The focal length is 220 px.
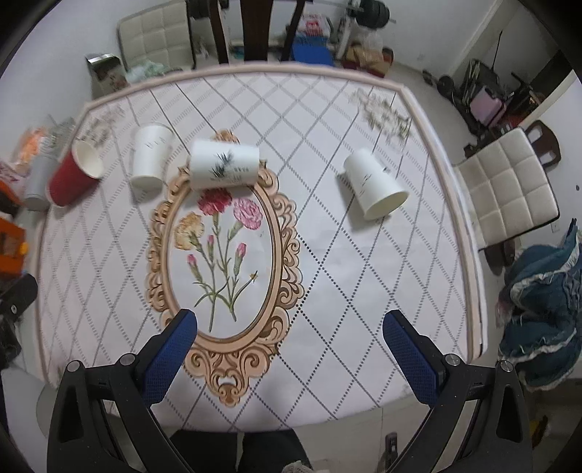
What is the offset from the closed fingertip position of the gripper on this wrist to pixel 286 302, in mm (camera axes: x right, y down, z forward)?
(-5, 35, 153)

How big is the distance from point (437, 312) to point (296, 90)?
1.656ft

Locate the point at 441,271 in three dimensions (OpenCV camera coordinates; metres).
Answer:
(0.263, 0.041, 0.322)

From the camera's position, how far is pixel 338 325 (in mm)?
282

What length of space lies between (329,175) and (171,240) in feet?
0.843

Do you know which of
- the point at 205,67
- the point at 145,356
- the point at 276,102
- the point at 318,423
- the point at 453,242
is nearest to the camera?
the point at 145,356

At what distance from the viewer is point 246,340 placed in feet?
0.868

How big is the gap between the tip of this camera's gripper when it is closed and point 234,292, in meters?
0.166

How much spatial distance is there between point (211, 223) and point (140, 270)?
0.417 feet

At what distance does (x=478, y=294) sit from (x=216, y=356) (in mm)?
478

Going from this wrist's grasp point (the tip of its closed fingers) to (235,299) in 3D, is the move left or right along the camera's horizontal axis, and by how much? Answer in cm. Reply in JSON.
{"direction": "left", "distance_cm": 7.0}

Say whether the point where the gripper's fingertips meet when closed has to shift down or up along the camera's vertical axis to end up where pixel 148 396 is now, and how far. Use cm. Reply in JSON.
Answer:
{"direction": "down", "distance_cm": 1.9}

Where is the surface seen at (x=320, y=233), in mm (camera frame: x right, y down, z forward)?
(44, -20, 312)

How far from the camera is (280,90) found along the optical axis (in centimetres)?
38.4

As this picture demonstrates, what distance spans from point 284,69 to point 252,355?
1.893 ft

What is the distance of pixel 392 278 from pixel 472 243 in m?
0.231

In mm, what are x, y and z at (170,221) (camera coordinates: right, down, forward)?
(-172, -38, 292)

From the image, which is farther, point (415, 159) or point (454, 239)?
point (415, 159)

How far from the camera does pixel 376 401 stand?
25.7 cm

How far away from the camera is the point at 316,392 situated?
255 mm

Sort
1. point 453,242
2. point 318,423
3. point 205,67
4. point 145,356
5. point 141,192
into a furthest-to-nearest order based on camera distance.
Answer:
point 205,67, point 453,242, point 141,192, point 318,423, point 145,356

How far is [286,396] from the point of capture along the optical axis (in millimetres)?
250

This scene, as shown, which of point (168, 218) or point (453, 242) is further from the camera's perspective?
point (453, 242)

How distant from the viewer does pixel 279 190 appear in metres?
0.322

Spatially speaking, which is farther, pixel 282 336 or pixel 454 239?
pixel 454 239

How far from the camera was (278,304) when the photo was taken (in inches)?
11.06

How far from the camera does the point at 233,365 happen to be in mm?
254
